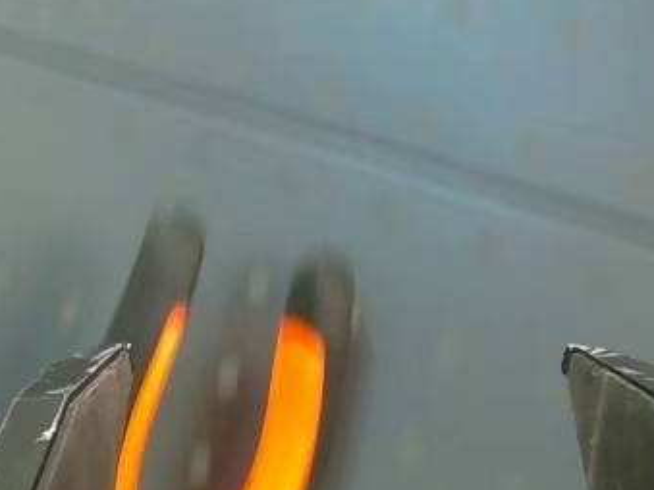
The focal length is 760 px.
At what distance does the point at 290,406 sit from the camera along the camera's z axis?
172 mm

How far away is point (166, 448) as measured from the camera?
0.196 metres

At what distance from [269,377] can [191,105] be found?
7.3 centimetres

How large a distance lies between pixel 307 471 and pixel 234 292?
50 millimetres

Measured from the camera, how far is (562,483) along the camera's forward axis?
168mm

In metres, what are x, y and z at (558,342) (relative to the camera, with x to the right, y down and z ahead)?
(0.051, 0.022, 0.171)

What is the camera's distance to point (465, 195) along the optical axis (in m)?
0.179

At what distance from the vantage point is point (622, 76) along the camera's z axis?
176 millimetres

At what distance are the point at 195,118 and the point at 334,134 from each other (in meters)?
0.038

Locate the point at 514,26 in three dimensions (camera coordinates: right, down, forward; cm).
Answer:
(4.3, -5.0, 18.4)

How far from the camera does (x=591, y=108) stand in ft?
0.573

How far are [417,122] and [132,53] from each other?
0.080 meters

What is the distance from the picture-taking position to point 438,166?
0.596 ft

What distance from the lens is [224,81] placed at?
0.652 feet

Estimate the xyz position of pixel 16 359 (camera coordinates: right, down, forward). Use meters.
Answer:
(-0.088, 0.032, 0.211)

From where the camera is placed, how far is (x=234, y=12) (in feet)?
0.653

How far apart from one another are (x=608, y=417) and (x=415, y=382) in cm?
7.3

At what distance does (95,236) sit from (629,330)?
0.136 metres
